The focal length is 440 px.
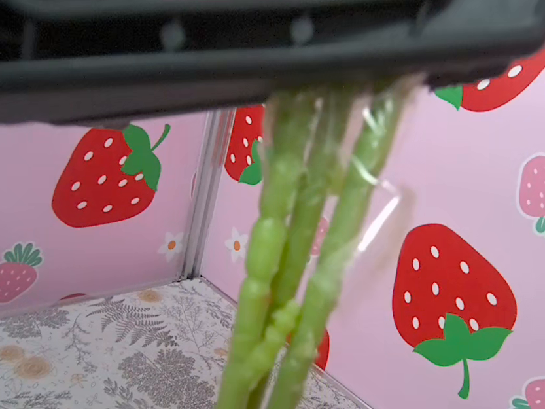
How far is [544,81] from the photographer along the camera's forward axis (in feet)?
1.68

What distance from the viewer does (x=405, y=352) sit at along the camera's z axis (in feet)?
2.06

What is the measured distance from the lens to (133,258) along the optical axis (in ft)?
2.71

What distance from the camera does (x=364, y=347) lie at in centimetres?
67.1

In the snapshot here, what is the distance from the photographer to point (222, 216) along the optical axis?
874 mm

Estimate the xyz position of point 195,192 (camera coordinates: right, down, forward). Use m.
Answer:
(-0.148, -0.018, 0.876)

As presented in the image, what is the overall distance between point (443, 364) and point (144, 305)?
47.9cm

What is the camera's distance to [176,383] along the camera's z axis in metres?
0.58

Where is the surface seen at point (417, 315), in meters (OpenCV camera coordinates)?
(0.211, 0.151, 0.616)

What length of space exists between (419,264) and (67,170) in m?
0.54

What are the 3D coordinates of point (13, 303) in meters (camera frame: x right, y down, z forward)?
(-0.401, 0.146, 0.691)

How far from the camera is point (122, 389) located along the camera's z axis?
0.55 m

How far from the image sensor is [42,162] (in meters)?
0.66

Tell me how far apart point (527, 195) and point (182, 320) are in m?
0.54

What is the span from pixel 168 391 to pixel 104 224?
1.035ft

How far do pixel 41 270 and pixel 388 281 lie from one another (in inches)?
21.36

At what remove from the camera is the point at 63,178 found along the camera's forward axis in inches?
27.00
